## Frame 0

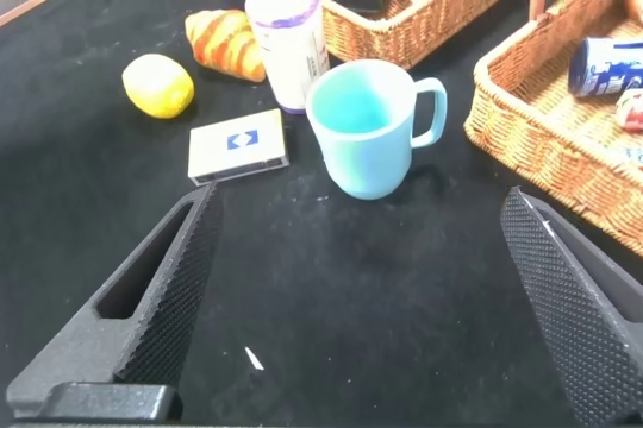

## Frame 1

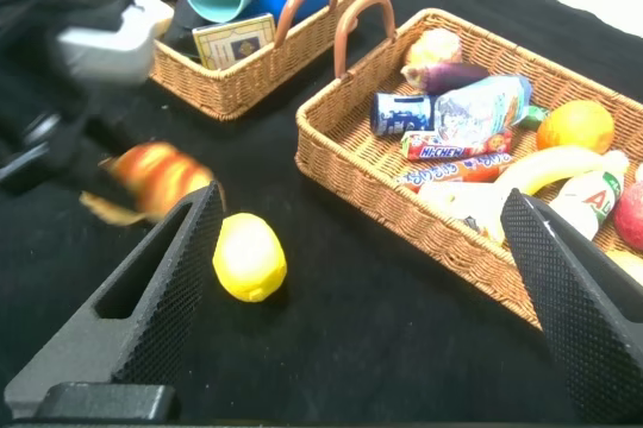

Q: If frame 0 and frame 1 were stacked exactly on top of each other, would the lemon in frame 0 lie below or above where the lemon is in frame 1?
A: Above
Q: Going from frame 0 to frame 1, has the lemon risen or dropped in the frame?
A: Dropped
